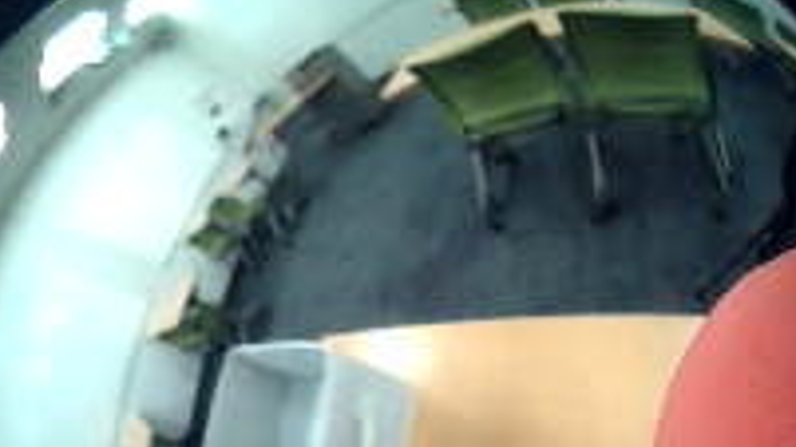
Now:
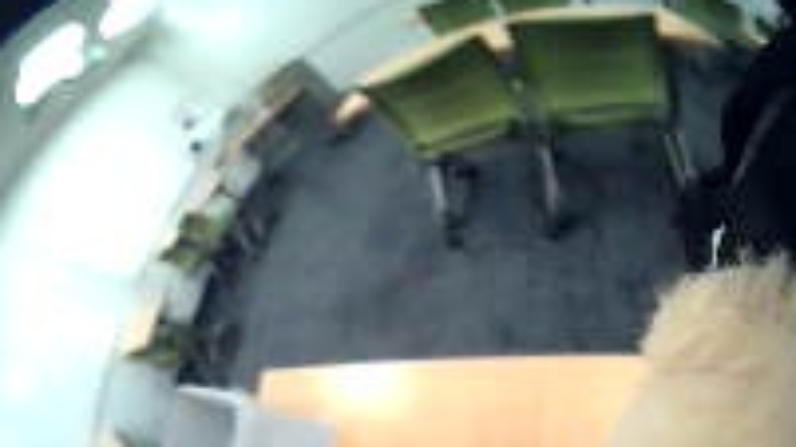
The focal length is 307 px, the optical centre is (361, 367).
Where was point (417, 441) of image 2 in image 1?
[516, 396]
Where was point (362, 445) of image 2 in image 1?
[450, 403]
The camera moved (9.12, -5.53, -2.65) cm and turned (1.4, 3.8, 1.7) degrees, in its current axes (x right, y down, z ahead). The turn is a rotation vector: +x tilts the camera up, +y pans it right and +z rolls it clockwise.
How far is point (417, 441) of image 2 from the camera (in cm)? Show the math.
Match in image 1: (516, 396)
Lens distortion: too large to triangulate
Depth by eye ≈ 37.8 cm
